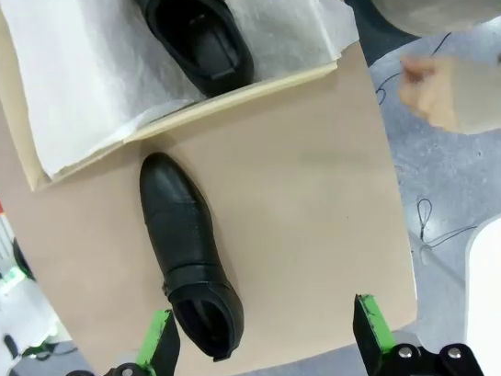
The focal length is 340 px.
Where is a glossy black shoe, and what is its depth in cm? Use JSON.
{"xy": [222, 307], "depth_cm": 37.3}
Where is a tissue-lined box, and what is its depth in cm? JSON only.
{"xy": [3, 52], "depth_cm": 34.4}
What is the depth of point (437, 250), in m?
1.444
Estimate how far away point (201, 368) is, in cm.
51.5
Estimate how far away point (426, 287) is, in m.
1.494
